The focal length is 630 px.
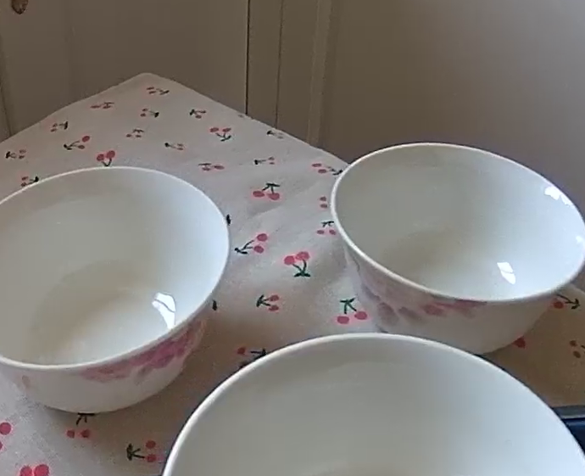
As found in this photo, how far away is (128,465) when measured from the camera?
0.713 feet

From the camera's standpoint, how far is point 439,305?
22.2 cm

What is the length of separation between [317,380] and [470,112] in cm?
61.0

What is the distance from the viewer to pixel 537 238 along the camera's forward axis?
27.4cm

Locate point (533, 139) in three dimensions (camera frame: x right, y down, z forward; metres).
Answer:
(0.269, -0.118, 0.676)

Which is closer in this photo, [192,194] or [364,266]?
[364,266]

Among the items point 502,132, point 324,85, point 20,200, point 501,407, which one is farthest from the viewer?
point 324,85

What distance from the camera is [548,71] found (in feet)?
2.056

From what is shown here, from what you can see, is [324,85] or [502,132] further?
[324,85]

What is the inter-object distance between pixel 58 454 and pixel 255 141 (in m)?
0.234

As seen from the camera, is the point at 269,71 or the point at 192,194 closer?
the point at 192,194

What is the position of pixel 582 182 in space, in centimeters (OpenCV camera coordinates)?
(32.3, -7.2, 65.7)

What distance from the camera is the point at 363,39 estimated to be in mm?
771

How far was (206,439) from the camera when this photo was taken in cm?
14.9

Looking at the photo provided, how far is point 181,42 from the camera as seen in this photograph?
0.790 metres

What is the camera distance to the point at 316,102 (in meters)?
0.872

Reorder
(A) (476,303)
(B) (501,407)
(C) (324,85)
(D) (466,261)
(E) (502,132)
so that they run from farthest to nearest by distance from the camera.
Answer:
1. (C) (324,85)
2. (E) (502,132)
3. (D) (466,261)
4. (A) (476,303)
5. (B) (501,407)

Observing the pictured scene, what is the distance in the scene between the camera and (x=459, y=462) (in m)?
0.169

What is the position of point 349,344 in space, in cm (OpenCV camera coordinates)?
(1.6, 3.0, 17.6)

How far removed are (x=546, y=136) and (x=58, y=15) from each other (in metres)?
0.549

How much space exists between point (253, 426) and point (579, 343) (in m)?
0.181

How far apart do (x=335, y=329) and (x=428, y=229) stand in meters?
0.071

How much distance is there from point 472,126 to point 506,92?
0.218 ft
